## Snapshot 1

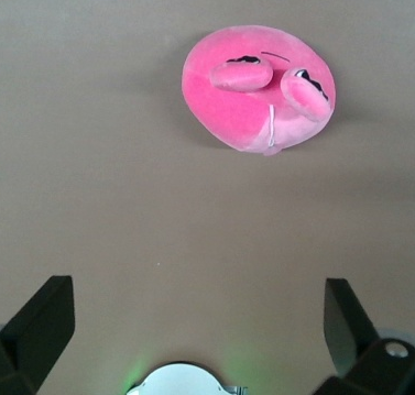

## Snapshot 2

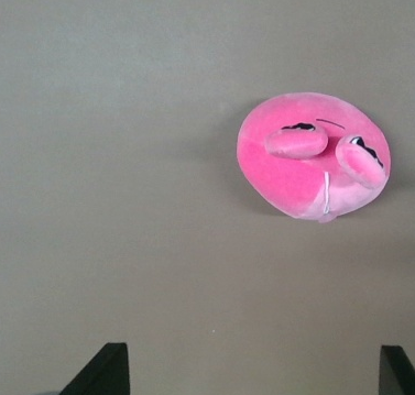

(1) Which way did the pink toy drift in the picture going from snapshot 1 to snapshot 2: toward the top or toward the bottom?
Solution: toward the bottom
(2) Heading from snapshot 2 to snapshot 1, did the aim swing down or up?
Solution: down
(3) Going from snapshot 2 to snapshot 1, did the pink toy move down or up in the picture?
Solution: up
